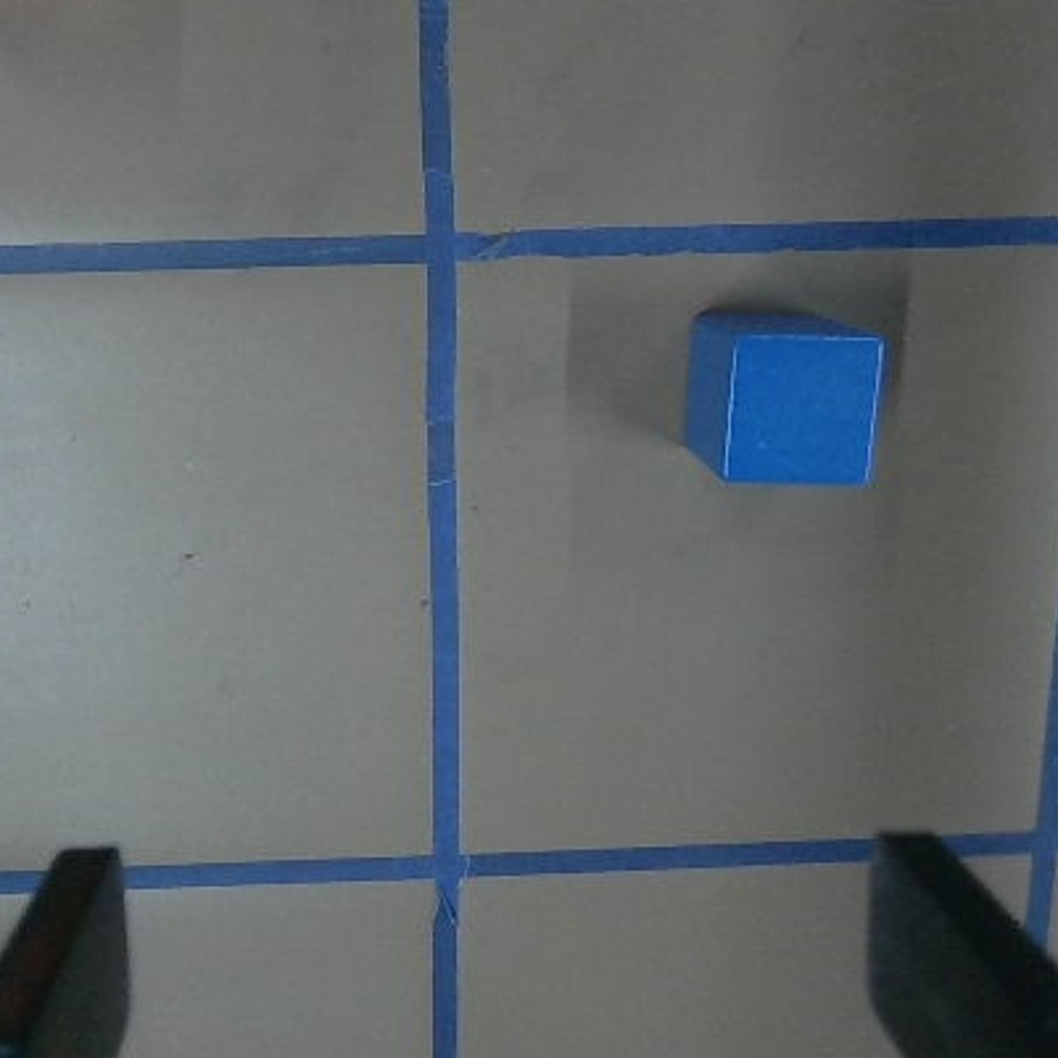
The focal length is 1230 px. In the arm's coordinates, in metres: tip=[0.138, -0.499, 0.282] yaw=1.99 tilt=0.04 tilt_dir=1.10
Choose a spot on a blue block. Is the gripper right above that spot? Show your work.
Blue block: at (782, 386)
Spot straight below the gripper: (411, 470)
Offset right in the picture ≈ 0.118 m
Offset up in the picture ≈ 0.033 m
Picture right, in the arm's axes = (cos(yaw), sin(yaw)) = (cos(1.99), sin(1.99)) = (-0.407, 0.913)
Picture up, in the arm's axes = (-sin(yaw), cos(yaw)) = (-0.913, -0.407)
Move = offset right × picture right + offset up × picture up = 0.118 × (-0.407, 0.913) + 0.033 × (-0.913, -0.407) = (-0.078, 0.094) m
Goal = tip + move = (0.138, -0.499) + (-0.078, 0.094) = (0.060, -0.405) m
Length of the move = √((-0.078)² + 0.094²) = 0.122 m
Lined up (within 0.02 m)? 0.122 ≥ 0.02, so no
